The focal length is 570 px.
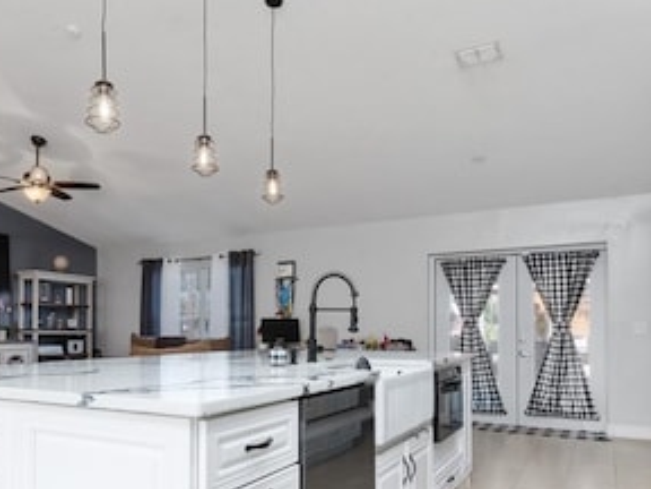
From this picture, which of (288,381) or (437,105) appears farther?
(437,105)

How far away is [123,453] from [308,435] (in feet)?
1.83

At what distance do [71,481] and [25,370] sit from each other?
2.36ft

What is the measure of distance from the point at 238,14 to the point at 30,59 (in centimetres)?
189

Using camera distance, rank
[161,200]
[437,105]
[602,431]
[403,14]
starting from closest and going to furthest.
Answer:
1. [403,14]
2. [437,105]
3. [602,431]
4. [161,200]

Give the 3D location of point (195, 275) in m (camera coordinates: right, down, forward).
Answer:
(-1.97, 0.50, 8.27)

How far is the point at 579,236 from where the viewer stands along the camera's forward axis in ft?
20.6

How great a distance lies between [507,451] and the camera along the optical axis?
5016 millimetres

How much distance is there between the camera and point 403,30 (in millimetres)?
4083

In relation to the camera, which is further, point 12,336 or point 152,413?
point 12,336

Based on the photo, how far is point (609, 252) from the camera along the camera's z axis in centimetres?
617

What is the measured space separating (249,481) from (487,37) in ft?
11.7

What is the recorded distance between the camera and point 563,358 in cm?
625

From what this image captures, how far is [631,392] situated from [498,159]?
267cm

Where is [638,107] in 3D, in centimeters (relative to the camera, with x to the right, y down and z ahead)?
(227, -94, 477)

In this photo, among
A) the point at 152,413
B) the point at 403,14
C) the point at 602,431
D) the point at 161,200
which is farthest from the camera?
the point at 161,200

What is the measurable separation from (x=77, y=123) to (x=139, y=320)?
391 cm

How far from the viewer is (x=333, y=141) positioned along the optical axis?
548 centimetres

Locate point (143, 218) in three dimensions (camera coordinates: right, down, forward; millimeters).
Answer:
(-2526, -310, 7650)

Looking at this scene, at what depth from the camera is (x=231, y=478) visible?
4.01 ft

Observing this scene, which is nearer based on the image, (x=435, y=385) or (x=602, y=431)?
(x=435, y=385)

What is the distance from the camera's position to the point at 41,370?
183 centimetres

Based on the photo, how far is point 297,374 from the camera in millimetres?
1931
